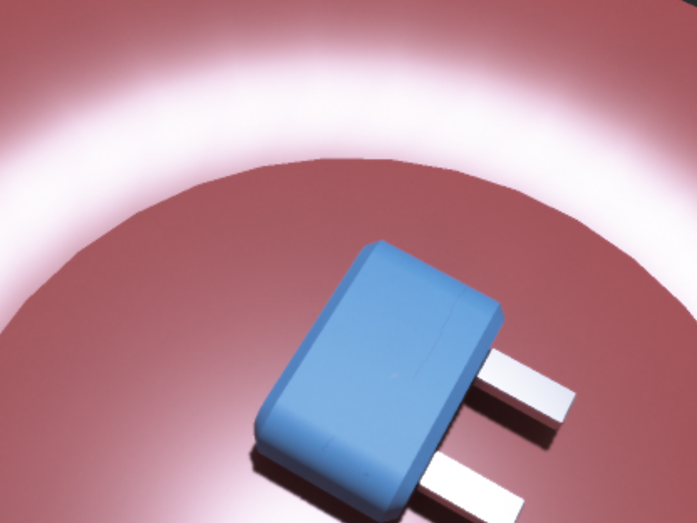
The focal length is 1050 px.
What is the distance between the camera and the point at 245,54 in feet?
0.709

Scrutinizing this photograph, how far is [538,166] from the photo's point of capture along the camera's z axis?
216mm

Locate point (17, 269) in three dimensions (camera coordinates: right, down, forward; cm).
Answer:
(-6.1, 0.1, 19.5)

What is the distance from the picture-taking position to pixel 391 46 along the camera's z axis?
0.221 metres

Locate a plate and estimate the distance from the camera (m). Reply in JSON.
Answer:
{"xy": [170, 242], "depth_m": 0.202}

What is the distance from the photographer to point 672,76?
8.70 inches

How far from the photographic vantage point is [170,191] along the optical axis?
0.207 m

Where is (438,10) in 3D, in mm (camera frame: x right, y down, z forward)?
(19, -54, 224)

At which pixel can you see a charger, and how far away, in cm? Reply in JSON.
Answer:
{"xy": [399, 391], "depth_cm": 17.4}

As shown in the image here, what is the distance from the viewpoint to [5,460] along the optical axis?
18.0cm

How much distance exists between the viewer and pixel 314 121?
0.215 m

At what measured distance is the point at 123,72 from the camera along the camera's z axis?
21.1 centimetres
